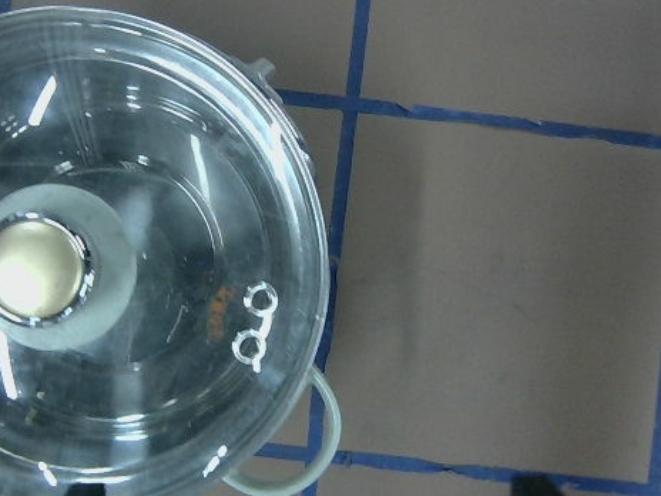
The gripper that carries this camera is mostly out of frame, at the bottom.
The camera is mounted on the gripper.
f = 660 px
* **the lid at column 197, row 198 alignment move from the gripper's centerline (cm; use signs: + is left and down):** (4.7, -6.7)
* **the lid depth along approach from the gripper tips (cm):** 22.5
